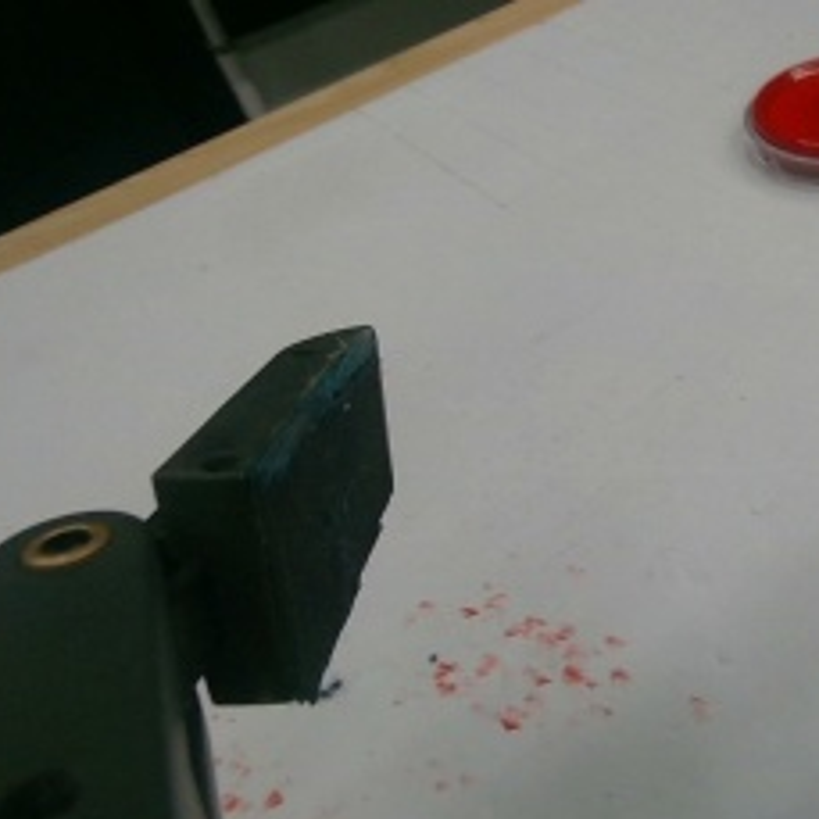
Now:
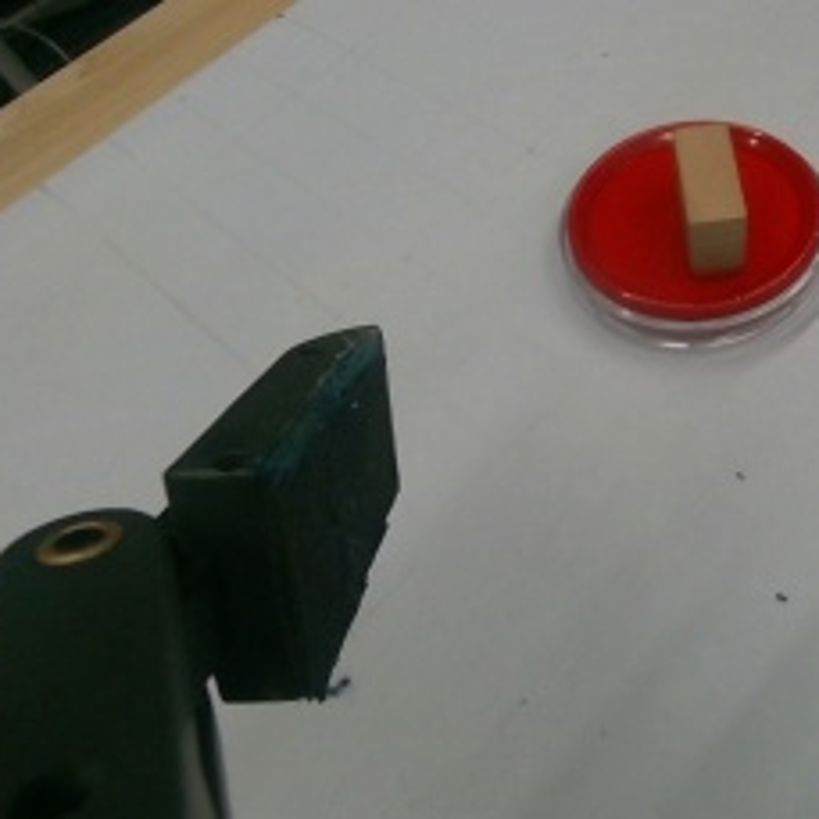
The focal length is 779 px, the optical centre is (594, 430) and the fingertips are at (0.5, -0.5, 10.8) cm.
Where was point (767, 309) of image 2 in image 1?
out of view
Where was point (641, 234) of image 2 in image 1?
[810, 112]
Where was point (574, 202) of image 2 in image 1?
[760, 94]
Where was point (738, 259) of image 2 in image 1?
out of view
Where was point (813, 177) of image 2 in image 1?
out of view
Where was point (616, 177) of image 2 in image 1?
[797, 80]
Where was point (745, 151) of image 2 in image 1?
out of view
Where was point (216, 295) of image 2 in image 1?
[472, 163]
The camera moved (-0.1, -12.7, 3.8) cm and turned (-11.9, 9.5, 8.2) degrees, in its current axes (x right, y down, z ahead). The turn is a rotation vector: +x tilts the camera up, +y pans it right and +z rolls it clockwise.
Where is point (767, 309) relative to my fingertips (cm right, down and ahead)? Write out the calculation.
Same point in image 1: out of view, so can't triangulate
Estimated depth ≈ 21.4 cm
Right of the camera = (x - centre x) × depth / focal length = (767 - 594) × 21.4 / 779 = 4.8 cm
Down from the camera = (y - centre y) × depth / focal length = (309 - 430) × 21.4 / 779 = -3.3 cm
From the fingertips = (right, down, depth) - fingertips = (4.8, -3.3, 21.4) - (0.5, -0.5, 10.8) = (4.3, -2.8, 10.6) cm
Would closing now pinch that exact spot? no
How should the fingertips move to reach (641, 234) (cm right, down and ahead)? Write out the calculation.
Same point in image 1: (810, 112)
Lens distortion: small
Without the rotation = (810, 112) rotated by (11.9, -9.5, -8.2) degrees = (630, -106)
Parallax in y = -106 - 234 = -340 px
Pixels from centre = -106 - 430 = -536 px
Depth = (focal length × move down - pixels from centre × move ahead) / parallax = (779 × (-12.7) - (-536) × 3.8) / (-340) = (-9893.3 - (-2036.8)) / (-340) = -7856.5 / (-340) = 23.1 cm
Right of the camera = (x - centre x) × depth / focal length = (641 - 594) × 23.1 / 779 = 1.4 cm
Down from the camera = (y - centre y) × depth / focal length = (234 - 430) × 23.1 / 779 = -5.8 cm
From the fingertips = (right, down, depth) - fingertips = (1.4, -5.8, 23.1) - (0.5, -0.5, 10.8) = (0.9, -5.3, 12.3) cm
Would closing now pinch that exact spot? no
